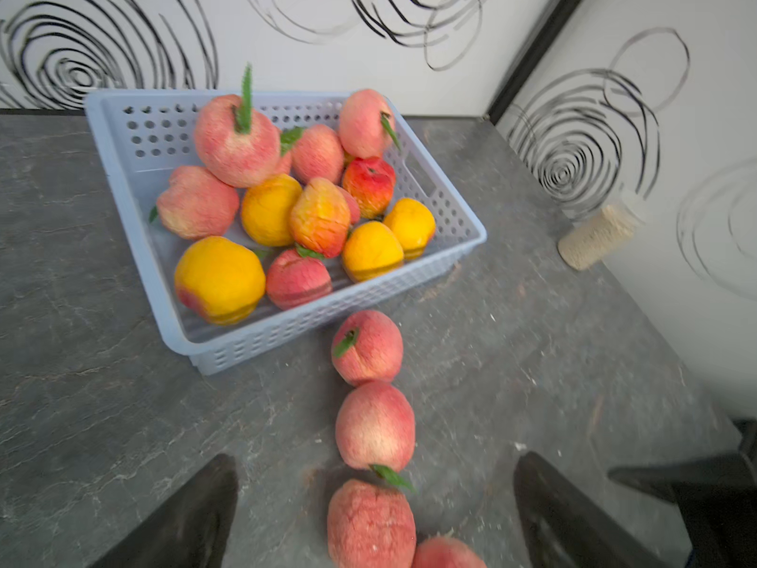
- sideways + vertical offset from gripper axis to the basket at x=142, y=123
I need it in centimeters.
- 23.0 cm to the left; 8.1 cm up
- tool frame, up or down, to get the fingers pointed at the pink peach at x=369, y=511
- down
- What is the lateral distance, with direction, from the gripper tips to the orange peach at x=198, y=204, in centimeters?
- 16.0 cm to the left
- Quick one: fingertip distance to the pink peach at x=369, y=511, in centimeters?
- ~17.0 cm
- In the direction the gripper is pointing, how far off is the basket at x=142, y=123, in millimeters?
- ~288 mm
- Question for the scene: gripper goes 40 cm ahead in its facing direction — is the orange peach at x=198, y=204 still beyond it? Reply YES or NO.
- NO
